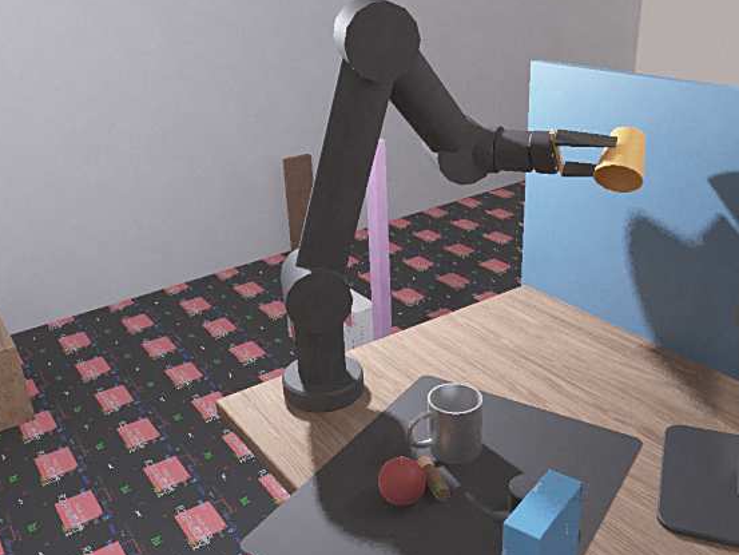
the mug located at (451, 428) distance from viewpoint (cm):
100
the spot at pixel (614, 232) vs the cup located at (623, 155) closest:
cup located at (623, 155)
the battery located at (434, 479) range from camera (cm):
96
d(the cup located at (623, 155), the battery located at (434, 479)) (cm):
53
